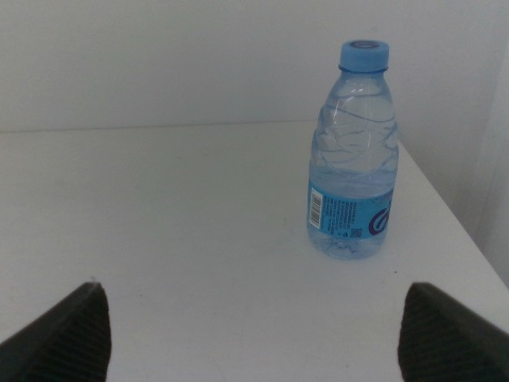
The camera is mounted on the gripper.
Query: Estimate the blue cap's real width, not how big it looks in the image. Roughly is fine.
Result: about 30 mm
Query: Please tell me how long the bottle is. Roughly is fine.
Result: about 169 mm
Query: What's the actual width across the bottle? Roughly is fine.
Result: about 63 mm
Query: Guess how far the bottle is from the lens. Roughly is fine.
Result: about 343 mm
